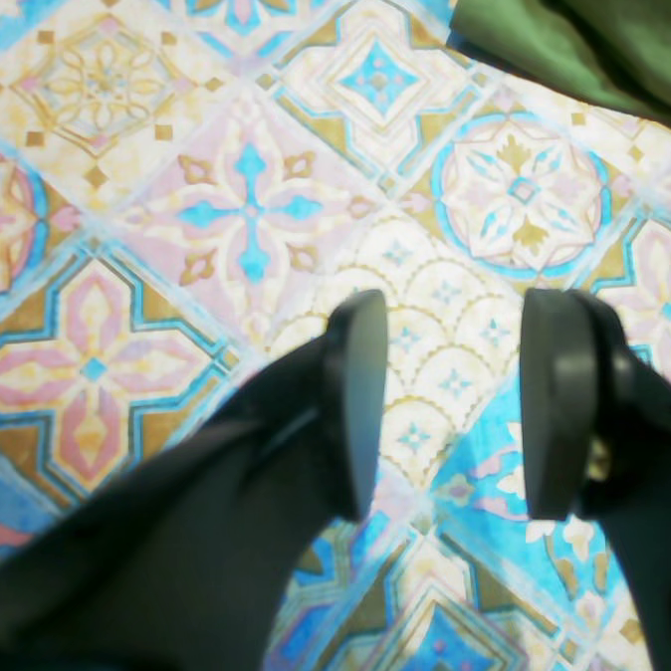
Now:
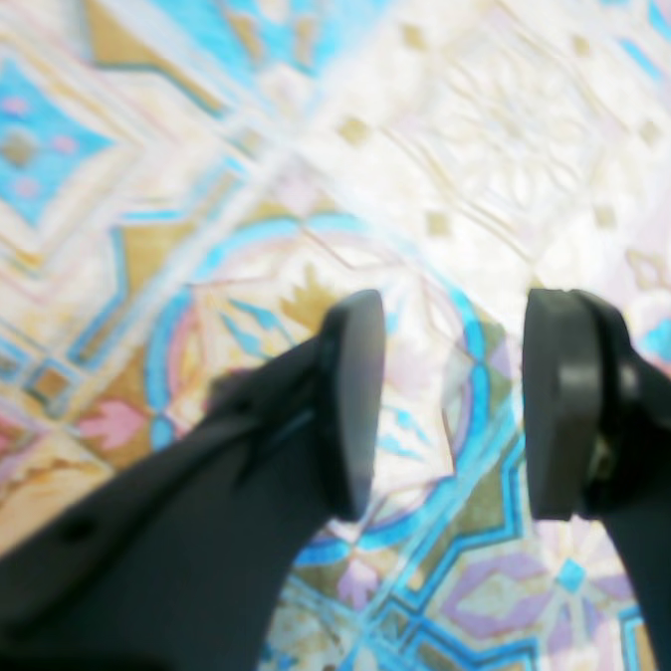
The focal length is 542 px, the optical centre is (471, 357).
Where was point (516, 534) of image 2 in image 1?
[633, 283]
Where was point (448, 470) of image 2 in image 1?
[590, 243]
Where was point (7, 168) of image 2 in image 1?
[371, 89]
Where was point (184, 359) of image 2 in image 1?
[450, 176]
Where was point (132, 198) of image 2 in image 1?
[425, 102]
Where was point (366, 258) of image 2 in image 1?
[540, 133]
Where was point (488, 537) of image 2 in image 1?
[616, 282]
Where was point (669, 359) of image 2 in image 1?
out of view
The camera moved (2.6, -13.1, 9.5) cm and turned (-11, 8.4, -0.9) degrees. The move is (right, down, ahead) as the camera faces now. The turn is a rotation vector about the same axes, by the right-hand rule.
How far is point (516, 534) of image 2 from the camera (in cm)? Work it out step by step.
In image 1: (633, 283)
Lens distortion: small
With the camera's turn undone = (633, 283) rotated by (11, -8.4, 0.9) degrees = (557, 179)
Disparity in y = 179 - 534 = -355 px
Pixels from centre = 179 - 357 = -178 px
Depth = (focal length * move down - pixels from centre * move ahead) / disparity = (542 * (-13.1) - (-178) * 9.5) / (-355) = (-7100.2 - (-1691)) / (-355) = -5409.2 / (-355) = 15.2 cm
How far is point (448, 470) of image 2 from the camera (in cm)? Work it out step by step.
In image 1: (590, 243)
Lens distortion: small
With the camera's turn undone = (590, 243) rotated by (11, -8.4, 0.9) degrees = (516, 133)
Disparity in y = 133 - 470 = -337 px
Pixels from centre = 133 - 357 = -224 px
Depth = (focal length * move down - pixels from centre * move ahead) / disparity = (542 * (-13.1) - (-224) * 9.5) / (-337) = (-7100.2 - (-2128)) / (-337) = -4972.2 / (-337) = 14.8 cm
